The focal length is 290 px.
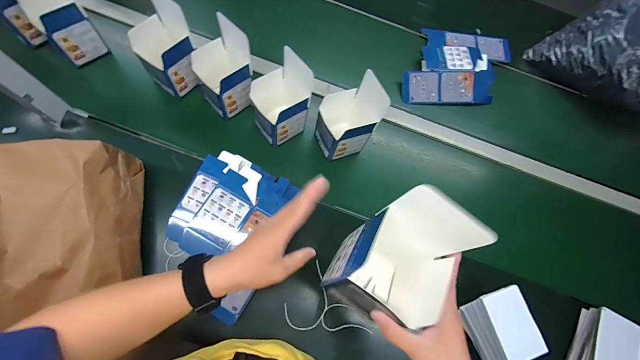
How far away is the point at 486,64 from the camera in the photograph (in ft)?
2.360

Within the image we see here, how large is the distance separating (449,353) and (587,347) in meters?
0.445

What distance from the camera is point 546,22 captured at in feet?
2.544

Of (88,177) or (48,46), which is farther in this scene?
(48,46)

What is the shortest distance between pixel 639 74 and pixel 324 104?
712 mm

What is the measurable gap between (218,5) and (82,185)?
637mm

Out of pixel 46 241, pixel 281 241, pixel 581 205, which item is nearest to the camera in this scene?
pixel 281 241

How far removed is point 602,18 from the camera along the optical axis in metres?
0.675

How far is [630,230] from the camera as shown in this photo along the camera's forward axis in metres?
0.751

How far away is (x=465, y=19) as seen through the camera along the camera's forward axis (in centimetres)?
78.7

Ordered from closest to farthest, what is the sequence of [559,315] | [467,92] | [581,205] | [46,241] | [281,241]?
[281,241] → [46,241] → [559,315] → [467,92] → [581,205]

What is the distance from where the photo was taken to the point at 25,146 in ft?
1.370

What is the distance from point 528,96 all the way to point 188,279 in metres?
0.924

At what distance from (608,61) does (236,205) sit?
87.9 centimetres

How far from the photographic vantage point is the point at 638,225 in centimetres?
72.7

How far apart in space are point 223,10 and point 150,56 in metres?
0.336

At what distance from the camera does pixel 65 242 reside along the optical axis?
40.0 centimetres

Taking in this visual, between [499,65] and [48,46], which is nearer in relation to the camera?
[48,46]

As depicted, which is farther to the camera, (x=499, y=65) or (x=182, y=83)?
(x=499, y=65)

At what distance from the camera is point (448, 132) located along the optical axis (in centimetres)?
68.7

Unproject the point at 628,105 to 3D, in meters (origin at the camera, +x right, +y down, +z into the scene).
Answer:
(0.717, -0.174, 0.664)

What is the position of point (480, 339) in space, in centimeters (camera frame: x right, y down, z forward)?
(28.3, 28.1, 50.4)

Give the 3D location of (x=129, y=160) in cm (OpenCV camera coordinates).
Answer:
(-34.2, -3.4, 51.2)
